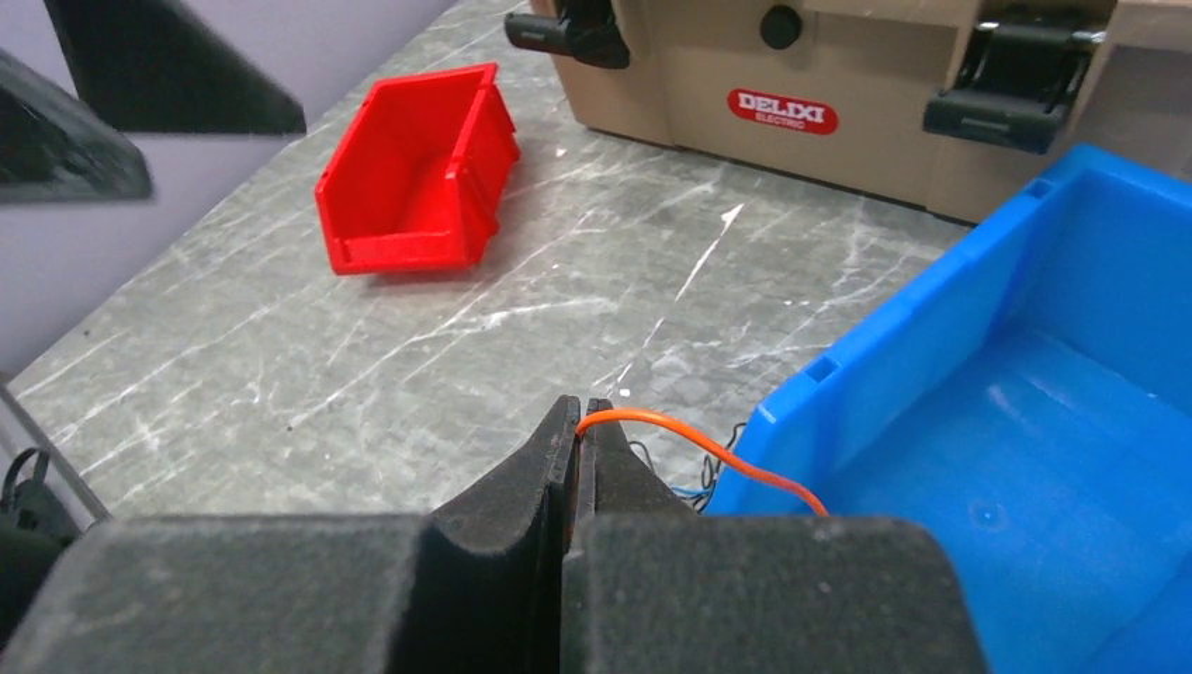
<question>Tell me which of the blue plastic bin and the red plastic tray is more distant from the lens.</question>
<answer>the red plastic tray</answer>
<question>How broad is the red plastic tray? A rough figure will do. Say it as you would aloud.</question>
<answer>seven inches</answer>
